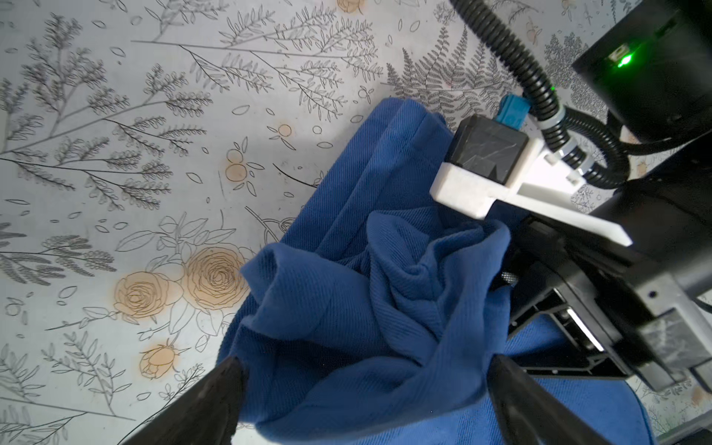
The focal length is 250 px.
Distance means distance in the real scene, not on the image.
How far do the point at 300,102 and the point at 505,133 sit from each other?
0.130 metres

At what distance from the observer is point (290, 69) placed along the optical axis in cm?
17.2

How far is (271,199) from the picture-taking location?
0.559ft

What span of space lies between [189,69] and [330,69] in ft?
0.294

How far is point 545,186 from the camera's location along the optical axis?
0.398 ft

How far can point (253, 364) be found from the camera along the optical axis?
10.0 cm

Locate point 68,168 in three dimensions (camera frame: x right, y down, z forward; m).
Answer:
(-0.161, -0.029, 0.138)

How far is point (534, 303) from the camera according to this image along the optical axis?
0.119 meters

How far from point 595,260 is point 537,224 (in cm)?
2.8

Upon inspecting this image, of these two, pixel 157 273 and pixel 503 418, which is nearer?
pixel 503 418

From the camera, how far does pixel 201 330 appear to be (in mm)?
159

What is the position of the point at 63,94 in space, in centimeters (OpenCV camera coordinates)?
(-16.2, -6.6, 13.7)

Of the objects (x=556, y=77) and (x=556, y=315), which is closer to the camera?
(x=556, y=315)

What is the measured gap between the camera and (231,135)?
0.162 metres

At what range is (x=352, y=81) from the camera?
7.31 inches

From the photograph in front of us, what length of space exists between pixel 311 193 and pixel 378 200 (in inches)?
1.93

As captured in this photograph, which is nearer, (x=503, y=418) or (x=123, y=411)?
(x=503, y=418)
